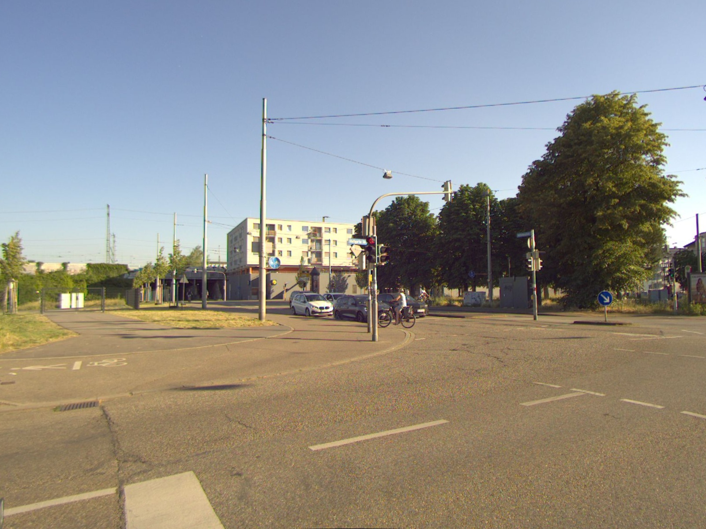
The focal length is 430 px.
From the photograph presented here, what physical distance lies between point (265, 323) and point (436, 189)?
8927 mm

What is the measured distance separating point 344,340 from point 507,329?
5845 millimetres

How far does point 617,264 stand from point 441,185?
65.2 feet

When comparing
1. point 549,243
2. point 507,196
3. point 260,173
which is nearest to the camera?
point 260,173

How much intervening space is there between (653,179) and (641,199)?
7.68ft

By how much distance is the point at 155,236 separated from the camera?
67466mm

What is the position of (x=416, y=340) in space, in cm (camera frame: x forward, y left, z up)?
(1305, -191, -220)

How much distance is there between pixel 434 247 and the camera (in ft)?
170

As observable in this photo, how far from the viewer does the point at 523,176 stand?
108ft

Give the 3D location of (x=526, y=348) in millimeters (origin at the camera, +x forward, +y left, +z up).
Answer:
(10560, -4240, -1964)

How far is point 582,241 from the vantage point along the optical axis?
31.8 meters

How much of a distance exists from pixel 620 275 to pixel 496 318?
54.9ft

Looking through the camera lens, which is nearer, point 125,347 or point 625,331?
point 125,347

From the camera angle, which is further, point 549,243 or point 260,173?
point 549,243

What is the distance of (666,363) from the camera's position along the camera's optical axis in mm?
7885

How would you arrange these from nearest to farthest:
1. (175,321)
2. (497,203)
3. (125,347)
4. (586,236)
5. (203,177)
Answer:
(125,347)
(175,321)
(586,236)
(203,177)
(497,203)

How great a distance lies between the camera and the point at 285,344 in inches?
479

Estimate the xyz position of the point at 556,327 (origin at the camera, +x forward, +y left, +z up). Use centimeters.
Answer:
(1500, -705, -211)

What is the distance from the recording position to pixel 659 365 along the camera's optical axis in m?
7.66

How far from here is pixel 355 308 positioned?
23.0 m

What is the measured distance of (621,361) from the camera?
318 inches

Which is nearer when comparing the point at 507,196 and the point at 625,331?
the point at 625,331

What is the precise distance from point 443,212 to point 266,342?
40527 mm
